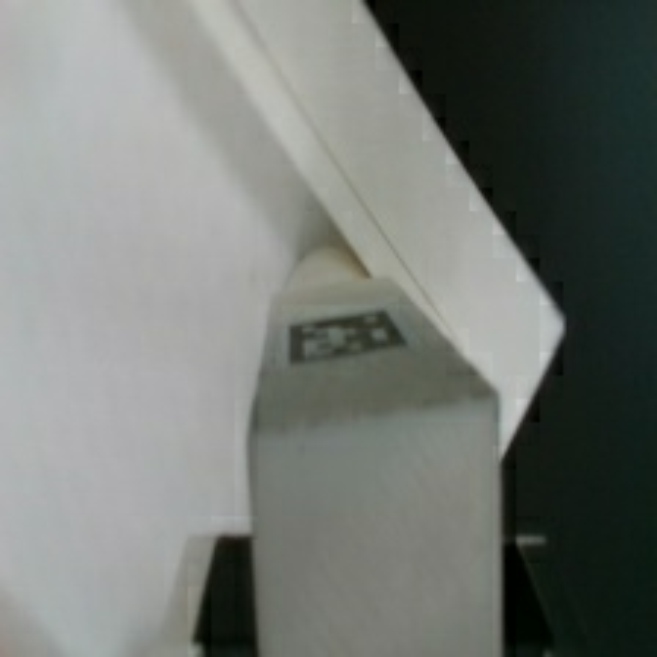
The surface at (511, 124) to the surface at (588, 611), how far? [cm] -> ~10.4 centimetres
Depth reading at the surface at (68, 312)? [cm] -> ~14.5 centimetres
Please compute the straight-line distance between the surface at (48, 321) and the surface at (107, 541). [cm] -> ~4.5 centimetres
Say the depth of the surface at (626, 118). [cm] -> ~14.7 centimetres
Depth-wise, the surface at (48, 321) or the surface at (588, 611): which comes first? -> the surface at (48, 321)
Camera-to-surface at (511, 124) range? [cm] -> ~14.6 centimetres
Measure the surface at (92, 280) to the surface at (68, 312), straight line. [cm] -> ~1.0 centimetres
